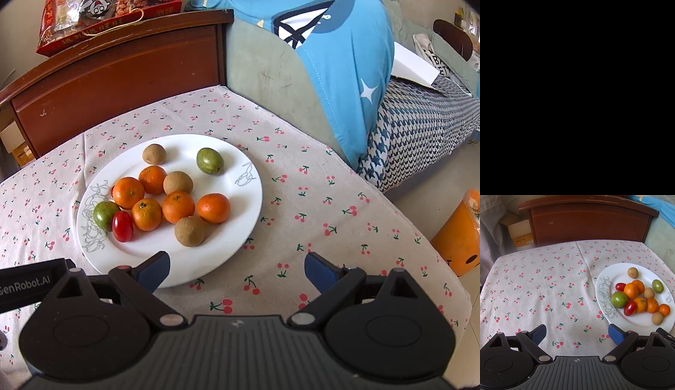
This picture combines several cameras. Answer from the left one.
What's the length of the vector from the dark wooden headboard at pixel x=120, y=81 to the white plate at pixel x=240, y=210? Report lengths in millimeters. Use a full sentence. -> As the crow flies, the dark wooden headboard at pixel x=120, y=81 to the white plate at pixel x=240, y=210 is 339mm.
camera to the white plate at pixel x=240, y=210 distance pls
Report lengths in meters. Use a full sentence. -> Looking through the camera, the white plate at pixel x=240, y=210 is about 0.209m away.
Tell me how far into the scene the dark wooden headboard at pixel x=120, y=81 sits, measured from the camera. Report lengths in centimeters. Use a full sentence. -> In camera coordinates, the dark wooden headboard at pixel x=120, y=81 has a depth of 32.8cm.
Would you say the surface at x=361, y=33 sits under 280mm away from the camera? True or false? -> true
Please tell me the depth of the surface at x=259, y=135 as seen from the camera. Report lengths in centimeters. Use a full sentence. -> From the viewpoint of this photo, the surface at x=259, y=135 is 30.0cm away.
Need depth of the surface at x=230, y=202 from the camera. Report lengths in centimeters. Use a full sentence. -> The estimated depth of the surface at x=230, y=202 from the camera is 21.9cm.
